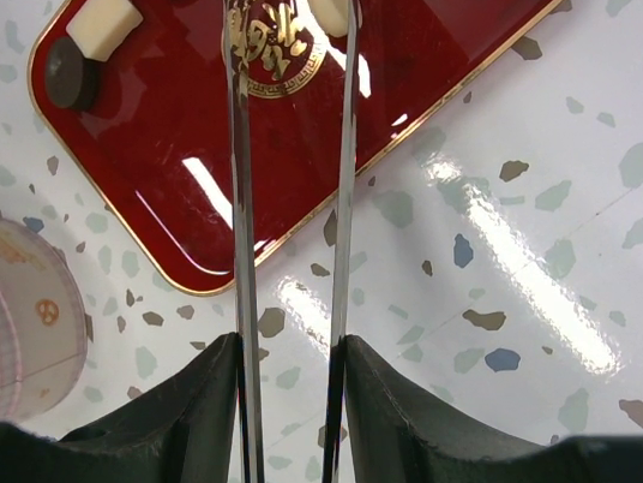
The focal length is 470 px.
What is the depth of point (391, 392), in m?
0.096
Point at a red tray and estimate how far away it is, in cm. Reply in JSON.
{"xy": [150, 144], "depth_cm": 25.9}
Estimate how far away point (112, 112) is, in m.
0.261
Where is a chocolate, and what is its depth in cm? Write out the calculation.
Position in the image: (71, 72)
Edge pixels: (71, 40), (71, 108)
Apparent size = 108 − 40 = 68 px
True size ≈ 3.5 cm
Distance from the camera = focal length × true size / apparent size = 470 × 3.5 / 68 = 24.2 cm
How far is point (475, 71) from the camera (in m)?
0.196
